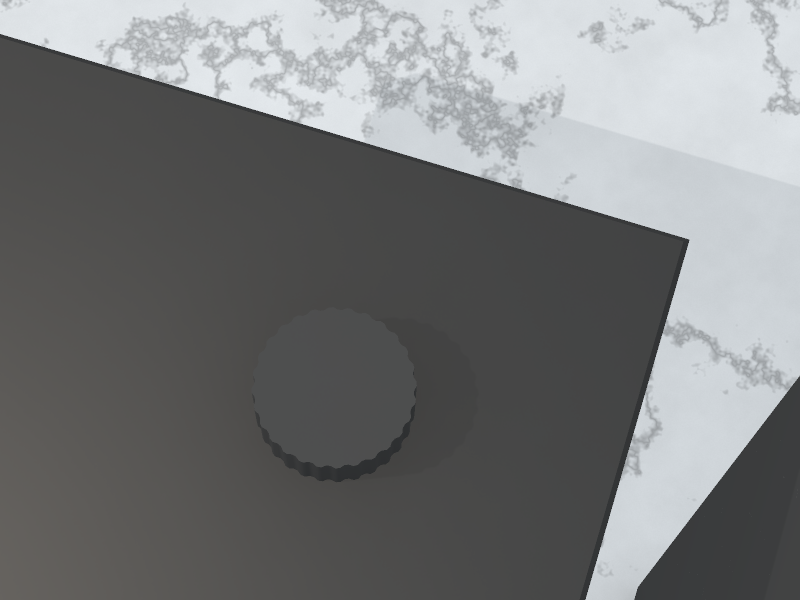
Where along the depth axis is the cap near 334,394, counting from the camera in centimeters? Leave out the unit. 79.6
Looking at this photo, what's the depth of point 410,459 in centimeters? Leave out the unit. 81.6
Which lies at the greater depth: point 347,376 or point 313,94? point 313,94
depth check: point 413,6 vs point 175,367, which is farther point 413,6
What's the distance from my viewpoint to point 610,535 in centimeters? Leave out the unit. 159.1
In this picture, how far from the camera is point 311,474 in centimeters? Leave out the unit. 81.0
